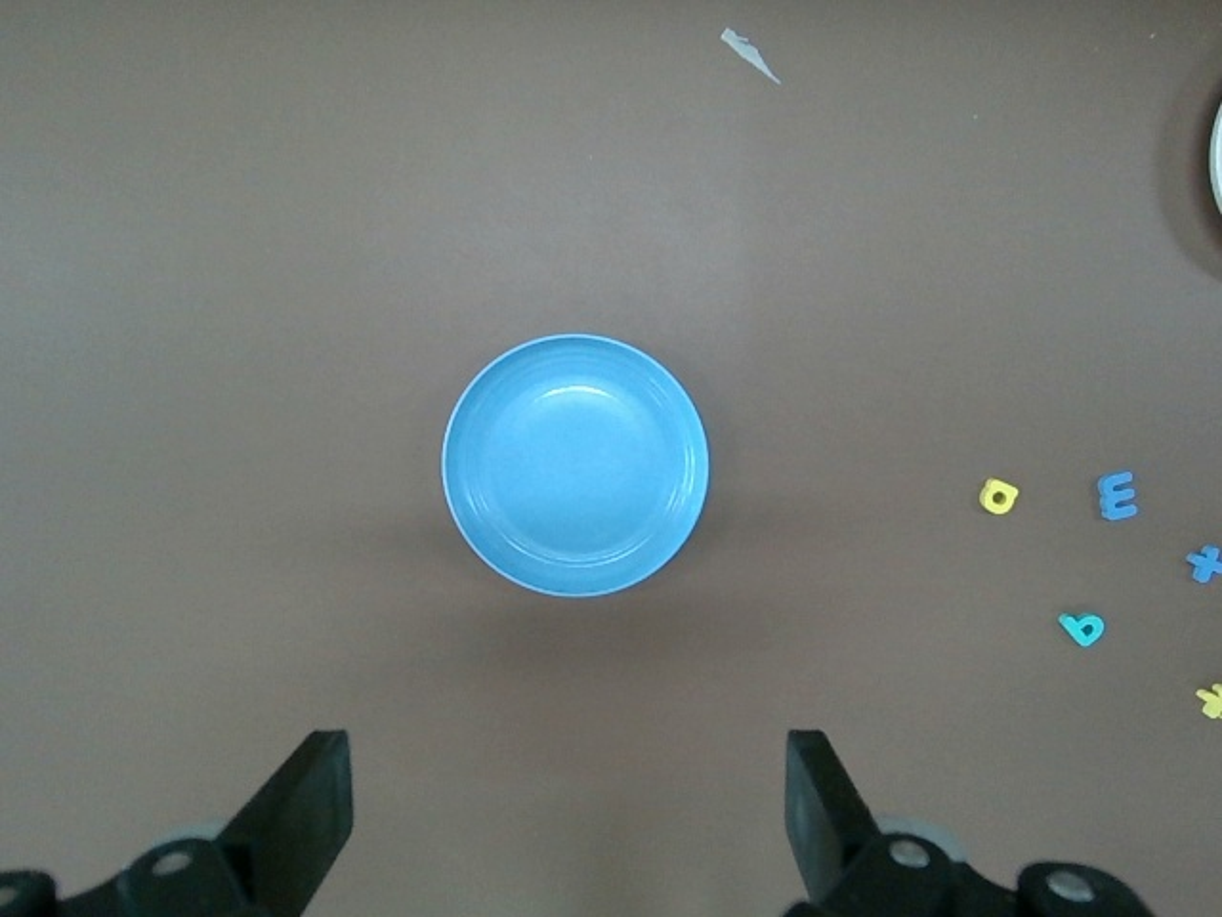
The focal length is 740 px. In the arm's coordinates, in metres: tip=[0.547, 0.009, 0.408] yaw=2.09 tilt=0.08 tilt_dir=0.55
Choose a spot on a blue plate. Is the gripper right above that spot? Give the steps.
Blue plate: at (575, 453)
Spot straight below the gripper: (602, 456)
Gap right in the image ≈ -0.020 m
Gap up in the image ≈ 0.002 m
Image right, in the arm's axes = (cos(yaw), sin(yaw)) = (cos(2.09), sin(2.09)) = (-0.496, 0.868)
Image up, in the arm's axes = (-sin(yaw), cos(yaw)) = (-0.868, -0.496)
Move = gap right * image right + gap up * image up = -0.020 * (-0.496, 0.868) + 0.002 * (-0.868, -0.496) = (0.008, -0.018) m
Target = tip + move = (0.547, 0.009) + (0.008, -0.018) = (0.555, -0.009) m
Length of the move = sqrt(0.008^2 + (-0.018)^2) = 0.01970 m
Lined up (within 0.02 m)? 0.01970 < 0.02, so yes
